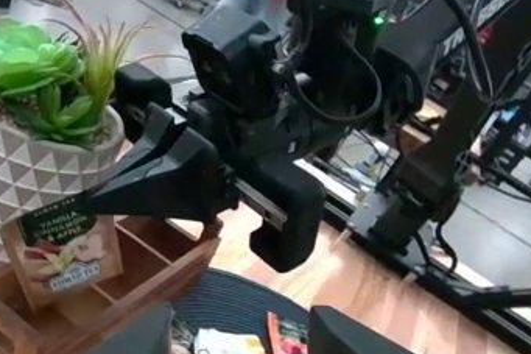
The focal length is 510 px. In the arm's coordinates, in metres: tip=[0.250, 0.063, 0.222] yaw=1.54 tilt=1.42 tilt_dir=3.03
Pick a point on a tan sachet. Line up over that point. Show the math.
Tan sachet: at (64, 250)
Spot straight below the gripper: below the picture
Error right in the picture ≈ -0.050 m
Error up in the picture ≈ 0.191 m
Picture right, in the arm's axes = (cos(yaw), sin(yaw)) = (cos(1.54), sin(1.54)) = (0.031, 1.000)
Picture up, in the arm's axes = (-sin(yaw), cos(yaw)) = (-1.000, 0.031)
Move = error right * picture right + error up * picture up = -0.050 * (0.031, 1.000) + 0.191 * (-1.000, 0.031) = (-0.193, -0.044) m
Target = tip + move = (0.250, 0.063) + (-0.193, -0.044) = (0.057, 0.019) m
Distance to move = sqrt((-0.193)^2 + (-0.044)^2) = 0.198 m
Lined up before the move (within 0.02 m)? 0.198 >= 0.02, so no
